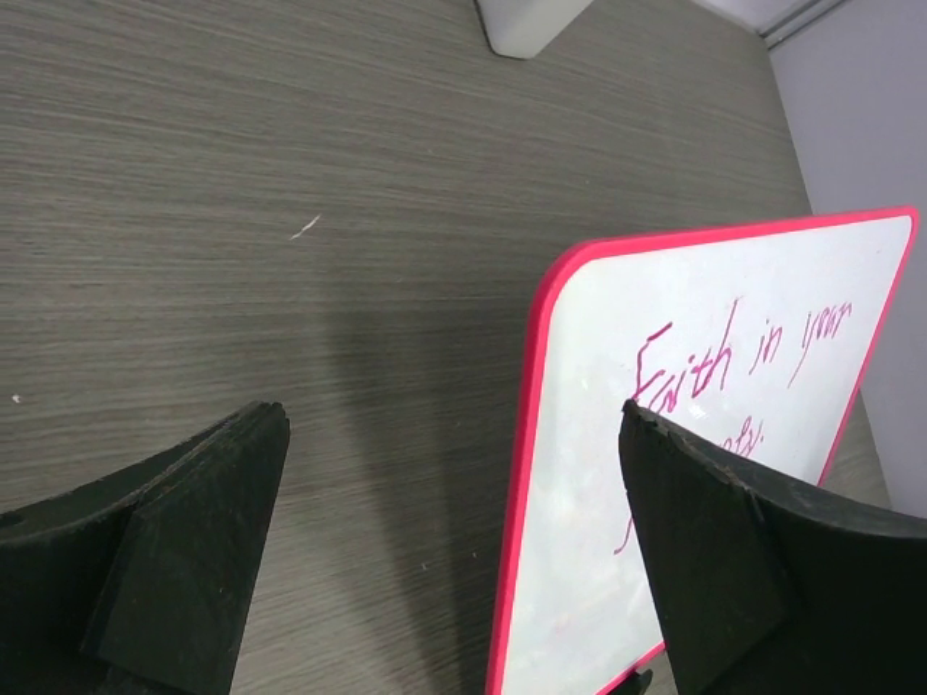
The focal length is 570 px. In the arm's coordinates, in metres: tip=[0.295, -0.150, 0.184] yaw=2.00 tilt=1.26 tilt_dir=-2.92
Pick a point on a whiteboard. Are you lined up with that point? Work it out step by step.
Whiteboard: pixel (739, 332)
Spot straight below the gripper: (273, 476)
Error right in the picture: about 0.180 m
Error up in the picture: about 0.066 m
Picture right, in the arm's axes = (cos(yaw), sin(yaw)) = (cos(2.00), sin(2.00)) = (-0.416, 0.909)
Picture up, in the arm's axes = (-sin(yaw), cos(yaw)) = (-0.909, -0.416)
Move = error right * picture right + error up * picture up = 0.180 * (-0.416, 0.909) + 0.066 * (-0.909, -0.416) = (-0.135, 0.136) m
Goal = tip + move = (0.295, -0.150) + (-0.135, 0.136) = (0.160, -0.014) m
Length of the move = sqrt((-0.135)^2 + 0.136^2) = 0.192 m
Lined up (within 0.02 m)? 0.192 >= 0.02, so no
